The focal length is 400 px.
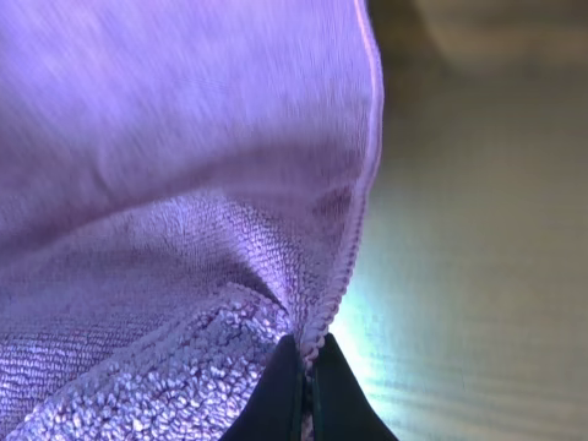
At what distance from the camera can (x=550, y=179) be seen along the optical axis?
0.169m

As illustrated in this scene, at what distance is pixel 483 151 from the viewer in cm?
17.4

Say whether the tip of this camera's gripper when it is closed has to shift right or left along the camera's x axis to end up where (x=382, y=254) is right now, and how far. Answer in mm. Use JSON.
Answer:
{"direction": "right", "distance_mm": 42}

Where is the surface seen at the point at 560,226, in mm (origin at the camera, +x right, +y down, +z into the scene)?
(118, 2, 172)

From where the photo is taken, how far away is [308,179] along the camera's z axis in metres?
0.189

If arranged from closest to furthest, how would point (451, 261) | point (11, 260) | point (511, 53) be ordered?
point (511, 53)
point (451, 261)
point (11, 260)

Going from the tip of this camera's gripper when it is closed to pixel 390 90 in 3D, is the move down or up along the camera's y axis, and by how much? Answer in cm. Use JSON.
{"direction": "up", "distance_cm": 9.4}

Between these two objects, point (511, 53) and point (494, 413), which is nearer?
point (511, 53)

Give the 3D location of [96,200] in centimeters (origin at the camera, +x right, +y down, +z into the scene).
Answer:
(-11.0, -1.1, 22.1)

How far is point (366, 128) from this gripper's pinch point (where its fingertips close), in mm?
122

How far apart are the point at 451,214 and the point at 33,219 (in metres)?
0.218

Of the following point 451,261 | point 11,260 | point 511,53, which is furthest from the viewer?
point 11,260

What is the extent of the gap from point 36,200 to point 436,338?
0.746 feet

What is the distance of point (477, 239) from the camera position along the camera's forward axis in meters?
0.183

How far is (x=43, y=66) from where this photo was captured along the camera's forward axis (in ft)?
0.713

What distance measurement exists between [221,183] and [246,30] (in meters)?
0.075

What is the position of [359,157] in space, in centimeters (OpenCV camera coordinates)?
(3.1, -2.9, 18.5)

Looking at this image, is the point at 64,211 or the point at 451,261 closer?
the point at 451,261

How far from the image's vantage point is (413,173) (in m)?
0.184

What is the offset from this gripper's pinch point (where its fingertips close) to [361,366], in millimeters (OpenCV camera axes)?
(35, 44, 117)

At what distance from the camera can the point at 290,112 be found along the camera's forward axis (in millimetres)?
192

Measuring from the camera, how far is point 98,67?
0.696 feet

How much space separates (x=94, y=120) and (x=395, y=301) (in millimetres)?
188

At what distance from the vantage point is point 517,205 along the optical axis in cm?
17.5

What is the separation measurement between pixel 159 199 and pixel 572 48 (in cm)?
20.1

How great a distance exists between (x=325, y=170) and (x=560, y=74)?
0.106 m

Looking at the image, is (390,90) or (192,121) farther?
(192,121)
